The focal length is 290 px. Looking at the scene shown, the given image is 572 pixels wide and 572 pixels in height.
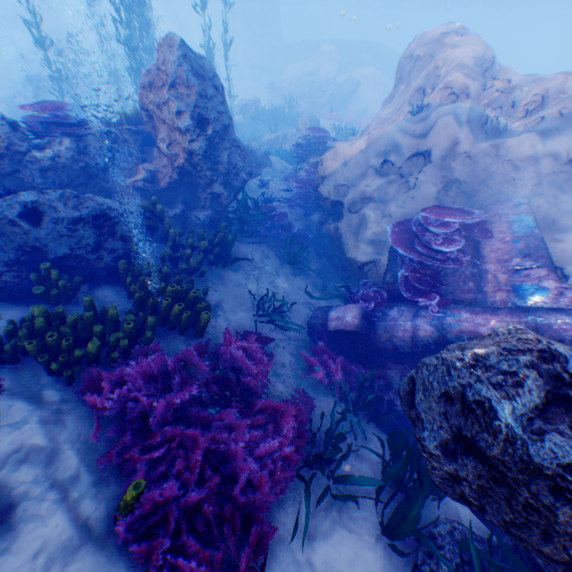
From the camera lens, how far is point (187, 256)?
21.3 ft

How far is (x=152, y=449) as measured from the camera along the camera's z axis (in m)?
3.44

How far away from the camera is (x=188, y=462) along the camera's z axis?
10.1ft

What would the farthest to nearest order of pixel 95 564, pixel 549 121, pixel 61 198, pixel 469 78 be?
pixel 469 78, pixel 549 121, pixel 61 198, pixel 95 564

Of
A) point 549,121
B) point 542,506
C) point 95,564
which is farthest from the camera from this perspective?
point 549,121

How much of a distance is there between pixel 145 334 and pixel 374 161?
7023 millimetres

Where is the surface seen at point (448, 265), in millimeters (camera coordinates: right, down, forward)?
(2854, -354, 5031)

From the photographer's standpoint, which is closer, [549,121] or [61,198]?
[61,198]

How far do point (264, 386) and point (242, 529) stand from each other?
6.52 ft

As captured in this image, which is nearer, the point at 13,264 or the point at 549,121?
the point at 13,264

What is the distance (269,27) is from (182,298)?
5101cm

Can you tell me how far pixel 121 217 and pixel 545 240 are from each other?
8.28m

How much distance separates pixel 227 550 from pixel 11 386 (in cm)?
331

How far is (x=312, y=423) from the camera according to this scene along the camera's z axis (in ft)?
16.3

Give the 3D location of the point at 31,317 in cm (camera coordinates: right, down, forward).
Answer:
(-364, 45, 409)

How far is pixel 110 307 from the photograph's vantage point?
178 inches

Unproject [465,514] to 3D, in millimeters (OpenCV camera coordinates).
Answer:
(2401, 3060, 3832)

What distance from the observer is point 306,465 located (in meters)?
4.13

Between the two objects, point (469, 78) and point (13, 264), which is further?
point (469, 78)

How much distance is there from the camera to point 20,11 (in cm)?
3731

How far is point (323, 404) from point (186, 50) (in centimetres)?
847

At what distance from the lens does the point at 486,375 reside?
257 cm

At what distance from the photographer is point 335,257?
901cm
